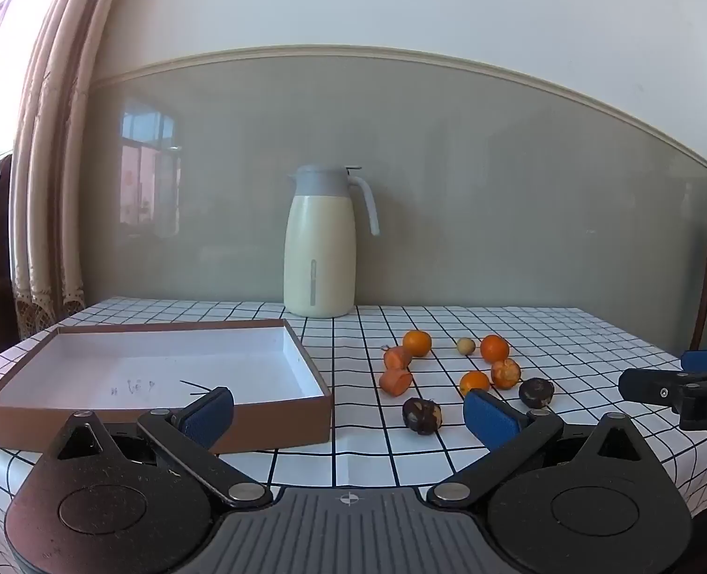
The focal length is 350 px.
- How far off is the brown box at (268, 426) from whoever took this picture?
A) 73 centimeters B) 26 centimeters C) 43 centimeters
- B)
- How far off is the cream jug at (320, 246) from whoever took this picture?
A) 60 centimeters B) 93 centimeters C) 39 centimeters
- A)
- How far off is the point at (585, 188) from whoever took this picture?
A) 21 centimeters B) 73 centimeters C) 32 centimeters D) 48 centimeters
- B)
